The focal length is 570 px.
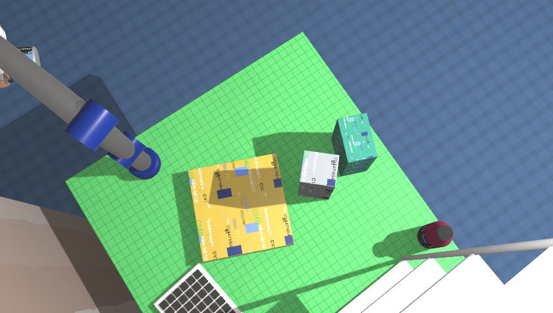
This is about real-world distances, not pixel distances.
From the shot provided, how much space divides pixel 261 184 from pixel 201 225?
0.515 feet

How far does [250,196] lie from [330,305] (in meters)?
0.29

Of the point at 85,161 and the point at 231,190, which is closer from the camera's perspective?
the point at 231,190

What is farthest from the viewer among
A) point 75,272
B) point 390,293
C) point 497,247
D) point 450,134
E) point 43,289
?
point 450,134

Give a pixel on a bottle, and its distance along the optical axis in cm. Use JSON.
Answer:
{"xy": [435, 235], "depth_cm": 114.0}

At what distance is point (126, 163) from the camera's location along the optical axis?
3.672ft

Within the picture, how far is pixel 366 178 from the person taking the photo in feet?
4.20

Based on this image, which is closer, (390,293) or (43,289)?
(390,293)

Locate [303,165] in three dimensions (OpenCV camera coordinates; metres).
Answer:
(0.052, 0.018, 1.085)

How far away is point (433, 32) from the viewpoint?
7.336 ft

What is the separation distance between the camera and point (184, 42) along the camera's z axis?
225.2 centimetres

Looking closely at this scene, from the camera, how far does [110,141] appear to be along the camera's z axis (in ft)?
2.95

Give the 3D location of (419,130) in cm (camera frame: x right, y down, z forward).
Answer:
(54.2, -9.8, 216.1)

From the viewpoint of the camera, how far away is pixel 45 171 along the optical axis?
216.3cm

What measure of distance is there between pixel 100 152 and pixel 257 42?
743 millimetres

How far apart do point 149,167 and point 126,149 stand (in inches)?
8.92

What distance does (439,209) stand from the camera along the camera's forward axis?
6.893 ft

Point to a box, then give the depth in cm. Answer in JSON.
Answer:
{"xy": [240, 207], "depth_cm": 123.8}

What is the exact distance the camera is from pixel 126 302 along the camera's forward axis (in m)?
1.55
